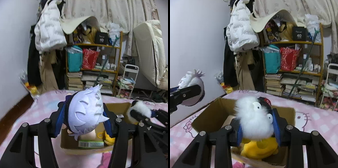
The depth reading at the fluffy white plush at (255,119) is 8.4 cm.
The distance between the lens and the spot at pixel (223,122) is 30.4 cm.
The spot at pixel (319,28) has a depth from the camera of 54.8 cm.
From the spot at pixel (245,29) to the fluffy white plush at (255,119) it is 84.5 cm.
